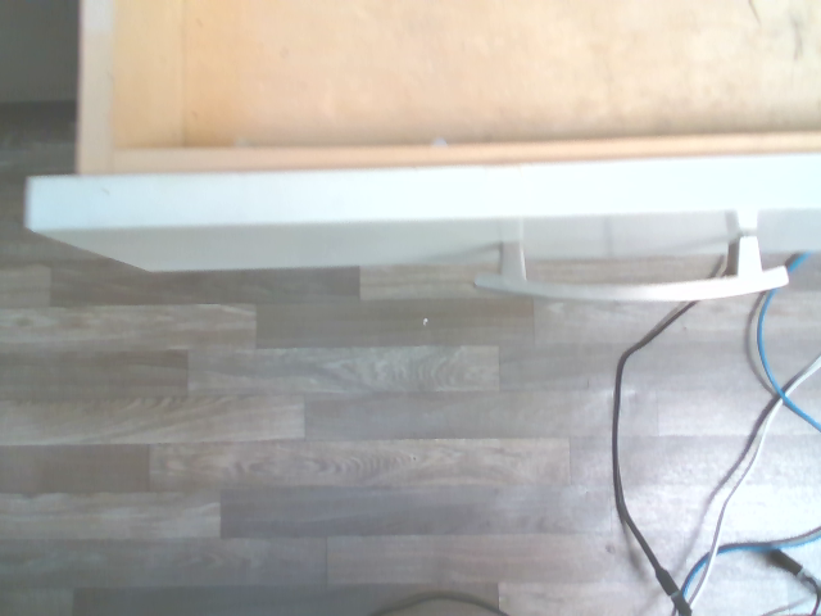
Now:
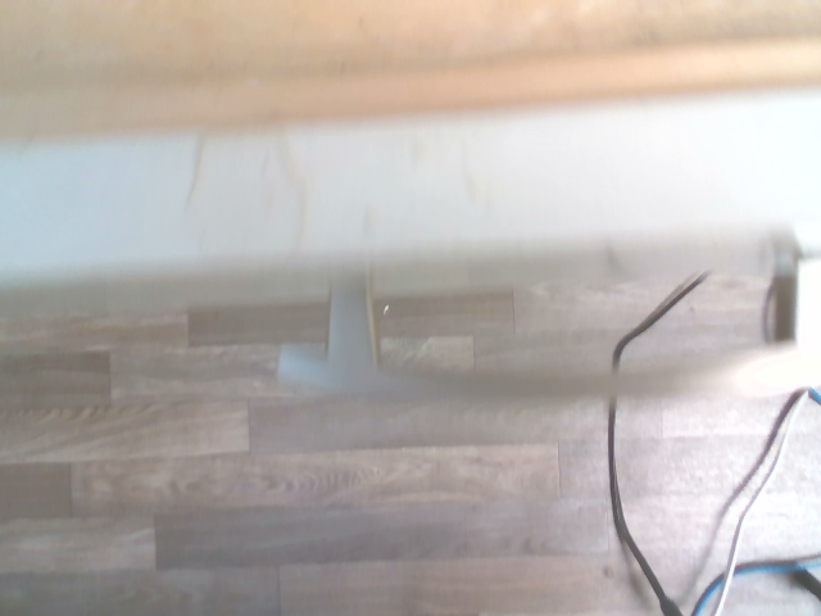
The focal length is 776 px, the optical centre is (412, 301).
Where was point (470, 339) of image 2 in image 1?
[495, 347]
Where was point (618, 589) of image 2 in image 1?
[619, 563]
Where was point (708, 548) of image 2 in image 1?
[697, 530]
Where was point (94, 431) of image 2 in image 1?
[171, 418]
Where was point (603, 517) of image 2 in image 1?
[607, 502]
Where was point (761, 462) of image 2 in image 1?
[742, 458]
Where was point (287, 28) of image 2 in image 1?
[458, 107]
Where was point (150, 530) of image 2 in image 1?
[216, 504]
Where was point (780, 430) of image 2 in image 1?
[759, 432]
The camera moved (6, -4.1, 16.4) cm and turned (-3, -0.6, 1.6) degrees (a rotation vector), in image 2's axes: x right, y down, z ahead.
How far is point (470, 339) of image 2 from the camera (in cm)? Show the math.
Same point in image 1: (495, 347)
Lens distortion: small
With the camera's turn undone = (495, 347) rotated by (3, 0.6, -1.6) degrees = (504, 304)
Disparity in y = 304 - 339 = -35 px
Pixels from centre = 304 - 301 = 3 px
Depth = (focal length × move down - pixels from centre × move ahead) / disparity = (776 × (-4.1) - 3 × 16.4) / (-35) = (-3181.6 - 49.2) / (-35) = -3230.8 / (-35) = 92.3 cm
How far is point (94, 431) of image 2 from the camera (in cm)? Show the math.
Same point in image 1: (171, 418)
Lens distortion: small
With the camera's turn undone = (171, 418) rotated by (3, 0.6, -1.6) degrees = (184, 383)
Disparity in x = 184 - 94 = 90 px
Pixels from centre = 184 - 412 = -228 px
Depth = (focal length × move right - pixels from centre × move ahead) / disparity = (776 × 6 - (-228) × 16.4) / 90 = (4656 - (-3739.2)) / 90 = 8395.2 / 90 = 93.3 cm
